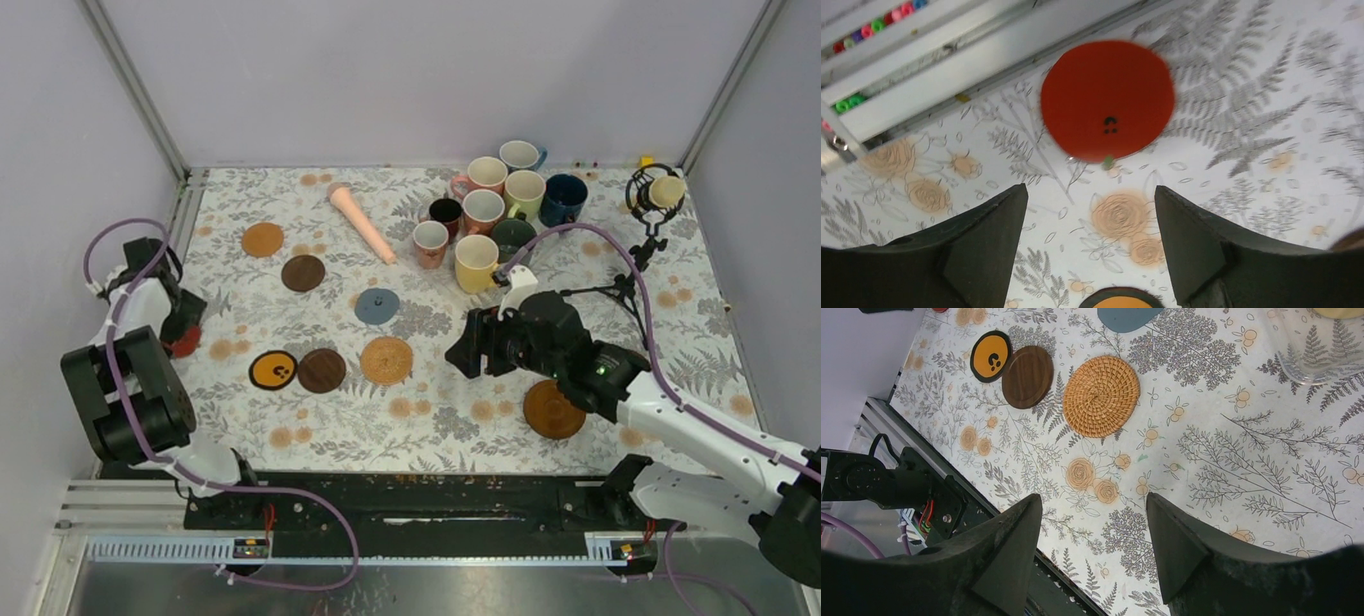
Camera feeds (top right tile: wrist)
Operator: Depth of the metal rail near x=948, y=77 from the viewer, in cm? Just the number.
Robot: 18.3
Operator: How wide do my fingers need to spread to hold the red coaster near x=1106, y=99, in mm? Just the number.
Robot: 85
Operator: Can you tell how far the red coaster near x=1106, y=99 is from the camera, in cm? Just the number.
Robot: 17.3
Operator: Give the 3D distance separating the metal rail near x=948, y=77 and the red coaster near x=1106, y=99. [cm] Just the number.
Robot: 10.7
